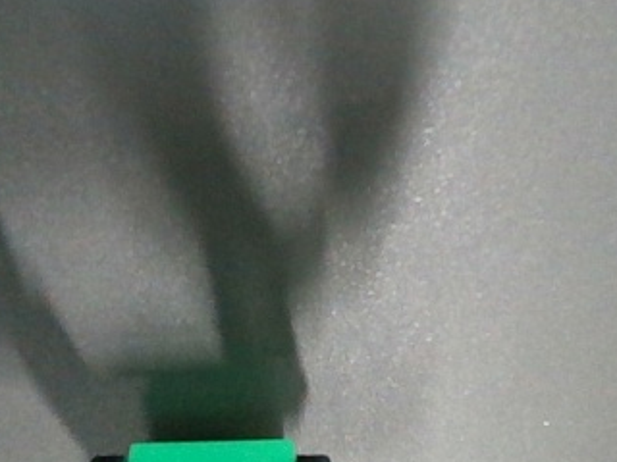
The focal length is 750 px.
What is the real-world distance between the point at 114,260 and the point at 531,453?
11.1 cm

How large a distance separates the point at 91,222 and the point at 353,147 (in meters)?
0.046

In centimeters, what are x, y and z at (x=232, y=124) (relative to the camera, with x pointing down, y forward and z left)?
(-1.7, 11.8, 1.2)

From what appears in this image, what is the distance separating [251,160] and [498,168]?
1.65 inches

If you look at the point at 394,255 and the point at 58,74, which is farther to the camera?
the point at 394,255

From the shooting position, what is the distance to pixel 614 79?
12.1cm

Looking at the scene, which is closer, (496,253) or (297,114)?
(297,114)

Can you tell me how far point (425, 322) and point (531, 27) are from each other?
61mm

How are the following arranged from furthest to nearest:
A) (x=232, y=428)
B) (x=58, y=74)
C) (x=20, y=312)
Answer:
(x=232, y=428)
(x=20, y=312)
(x=58, y=74)

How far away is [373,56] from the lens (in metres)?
0.114

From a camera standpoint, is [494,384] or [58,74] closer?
[58,74]

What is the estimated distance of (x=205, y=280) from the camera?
0.137 meters

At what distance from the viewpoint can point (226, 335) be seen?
146 millimetres

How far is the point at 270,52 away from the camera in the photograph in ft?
0.367

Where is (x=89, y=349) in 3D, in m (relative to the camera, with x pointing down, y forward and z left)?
(0.023, 0.144, 0.043)

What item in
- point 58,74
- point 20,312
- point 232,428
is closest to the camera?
point 58,74

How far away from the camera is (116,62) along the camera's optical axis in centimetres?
11.0

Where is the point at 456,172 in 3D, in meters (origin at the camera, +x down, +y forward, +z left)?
(-0.010, 0.129, -0.025)

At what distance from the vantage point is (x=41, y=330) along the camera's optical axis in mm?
140

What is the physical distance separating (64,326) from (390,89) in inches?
2.94

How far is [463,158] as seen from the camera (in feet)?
0.418

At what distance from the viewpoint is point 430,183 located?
0.425 feet

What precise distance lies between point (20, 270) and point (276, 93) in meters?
0.056
